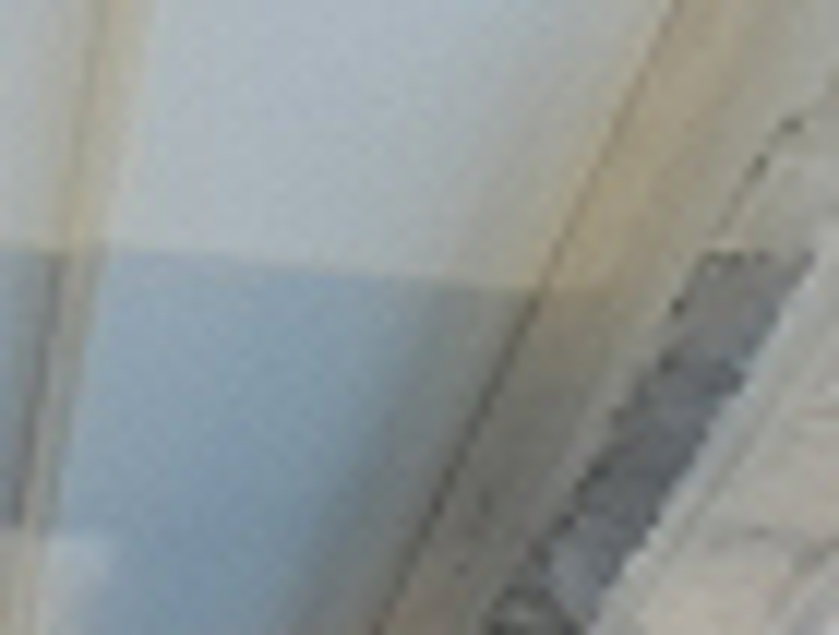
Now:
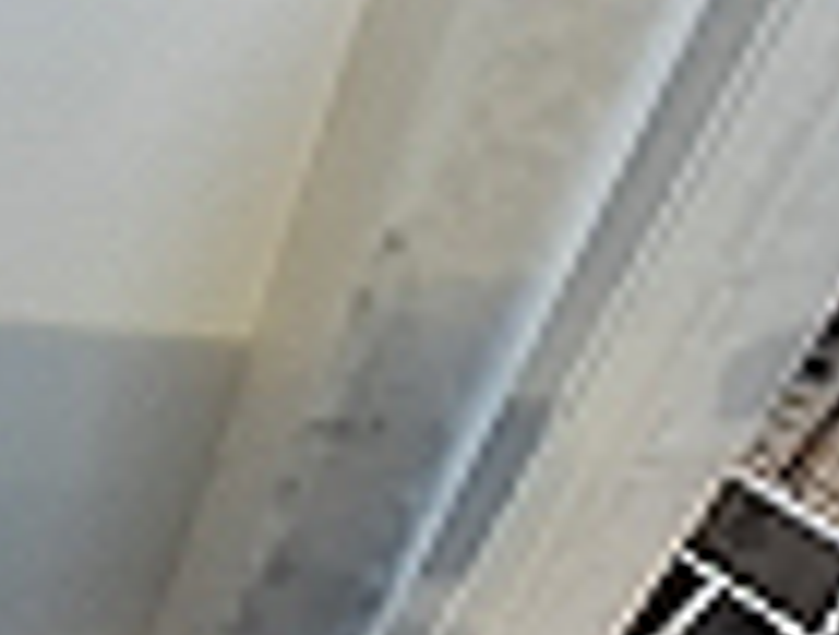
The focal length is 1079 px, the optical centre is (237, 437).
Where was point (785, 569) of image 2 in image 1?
out of view
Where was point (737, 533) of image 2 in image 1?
out of view
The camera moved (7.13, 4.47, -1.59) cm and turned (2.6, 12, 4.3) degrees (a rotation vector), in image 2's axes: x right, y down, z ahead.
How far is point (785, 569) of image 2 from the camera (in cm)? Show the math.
In image 1: out of view, so can't triangulate
Depth ≈ 224.2 cm
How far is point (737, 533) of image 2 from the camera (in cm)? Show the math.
In image 1: out of view, so can't triangulate
Depth ≈ 227.2 cm
